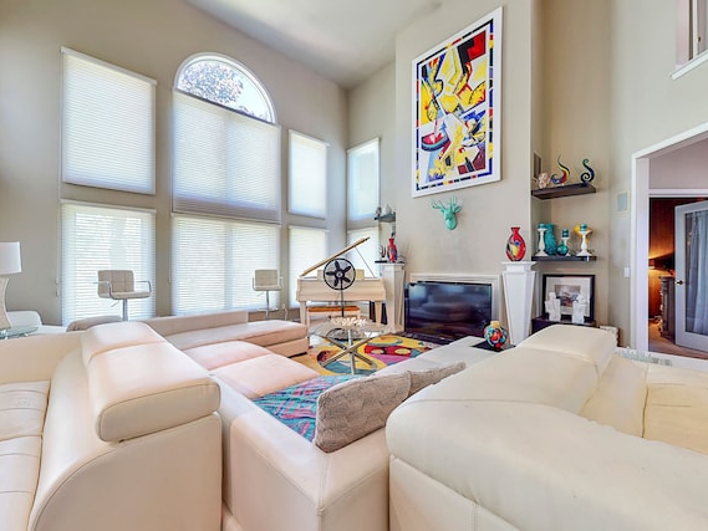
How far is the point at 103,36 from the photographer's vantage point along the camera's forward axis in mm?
4209

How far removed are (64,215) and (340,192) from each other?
4.49 meters

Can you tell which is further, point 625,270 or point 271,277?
point 271,277

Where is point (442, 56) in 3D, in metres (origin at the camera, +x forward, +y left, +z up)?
(4.66, -1.26, 2.98)

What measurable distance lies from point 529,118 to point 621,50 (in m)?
1.12

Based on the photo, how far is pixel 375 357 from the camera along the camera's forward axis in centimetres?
369

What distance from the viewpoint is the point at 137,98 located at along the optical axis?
4442 mm

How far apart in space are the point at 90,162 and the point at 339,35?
4.11 meters

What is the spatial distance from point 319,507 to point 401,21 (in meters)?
6.10

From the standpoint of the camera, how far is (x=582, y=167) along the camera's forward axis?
13.1 feet

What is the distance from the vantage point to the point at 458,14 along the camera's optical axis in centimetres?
450

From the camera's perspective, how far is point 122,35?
14.3 feet

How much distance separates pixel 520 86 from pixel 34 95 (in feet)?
18.7

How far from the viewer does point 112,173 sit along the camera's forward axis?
4263mm

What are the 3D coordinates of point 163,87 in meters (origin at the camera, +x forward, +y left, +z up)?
(4.69, 2.73, 2.55)

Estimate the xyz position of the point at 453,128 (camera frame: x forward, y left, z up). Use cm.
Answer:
(460, -140, 193)

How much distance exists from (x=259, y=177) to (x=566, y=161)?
15.2 ft

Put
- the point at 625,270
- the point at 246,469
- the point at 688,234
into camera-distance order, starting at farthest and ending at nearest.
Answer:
1. the point at 688,234
2. the point at 625,270
3. the point at 246,469

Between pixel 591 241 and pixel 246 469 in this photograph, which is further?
pixel 591 241

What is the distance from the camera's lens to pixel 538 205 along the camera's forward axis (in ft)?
13.5

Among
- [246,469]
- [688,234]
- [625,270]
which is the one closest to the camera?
[246,469]

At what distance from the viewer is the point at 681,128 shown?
9.47 feet

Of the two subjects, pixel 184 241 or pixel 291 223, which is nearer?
pixel 184 241
